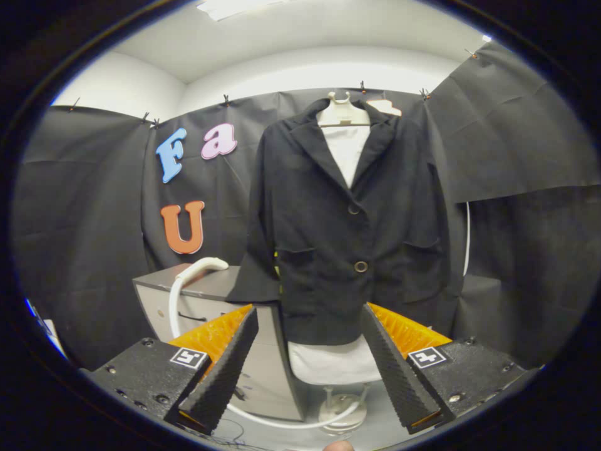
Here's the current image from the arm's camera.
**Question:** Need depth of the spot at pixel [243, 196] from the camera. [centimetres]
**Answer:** 93.0

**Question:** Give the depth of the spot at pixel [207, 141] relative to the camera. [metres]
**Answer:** 0.938

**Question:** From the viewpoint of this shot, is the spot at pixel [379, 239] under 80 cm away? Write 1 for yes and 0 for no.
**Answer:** 1

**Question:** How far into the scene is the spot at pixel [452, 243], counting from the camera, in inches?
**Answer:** 30.3

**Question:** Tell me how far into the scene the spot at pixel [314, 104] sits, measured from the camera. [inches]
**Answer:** 18.7

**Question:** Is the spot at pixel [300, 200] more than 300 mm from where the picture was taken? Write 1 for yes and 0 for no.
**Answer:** 1

